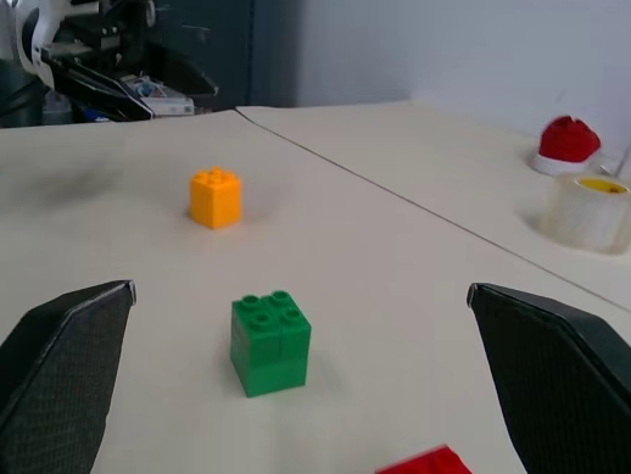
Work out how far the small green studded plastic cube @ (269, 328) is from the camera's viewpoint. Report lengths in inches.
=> 8.7 in
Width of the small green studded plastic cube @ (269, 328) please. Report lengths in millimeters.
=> 38 mm
